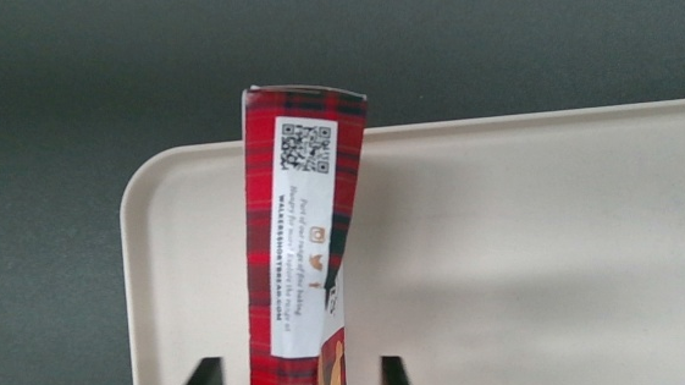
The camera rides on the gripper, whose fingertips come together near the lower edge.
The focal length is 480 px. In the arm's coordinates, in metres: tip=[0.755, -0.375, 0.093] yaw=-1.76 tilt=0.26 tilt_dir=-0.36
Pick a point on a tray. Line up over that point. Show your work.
Tray: at (550, 289)
Going straight down, the gripper lands at: (296, 373)
Gap right in the image ~ 0.134 m
Gap up in the image ~ 0.023 m
Image right, in the arm's axes = (cos(yaw), sin(yaw)) = (cos(-1.76), sin(-1.76)) = (-0.188, -0.982)
Image up, in the arm's axes = (-sin(yaw), cos(yaw)) = (0.982, -0.188)
Move = gap right * image right + gap up * image up = 0.134 * (-0.188, -0.982) + 0.023 * (0.982, -0.188) = (-0.003, -0.136) m
New position = tip + move = (0.755, -0.375) + (-0.003, -0.136) = (0.752, -0.511) m
Distance to move = sqrt((-0.003)**2 + (-0.136)**2) = 0.136 m
Lined up to begin with (within 0.02 m)? 0.136 >= 0.02, so no
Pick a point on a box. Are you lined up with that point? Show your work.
Box: at (305, 289)
Going straight down, the gripper lands at: (296, 373)
Gap right in the image ~ 0.004 m
Gap up in the image ~ 0.029 m
Image right, in the arm's axes = (cos(yaw), sin(yaw)) = (cos(-1.76), sin(-1.76)) = (-0.188, -0.982)
Image up, in the arm's axes = (-sin(yaw), cos(yaw)) = (0.982, -0.188)
Move = gap right * image right + gap up * image up = 0.004 * (-0.188, -0.982) + 0.029 * (0.982, -0.188) = (0.028, -0.009) m
New position = tip + move = (0.755, -0.375) + (0.028, -0.009) = (0.783, -0.384) m
Distance to move = sqrt(0.028**2 + (-0.009)**2) = 0.029 m
Lined up (within 0.02 m)? 0.029 >= 0.02, so no
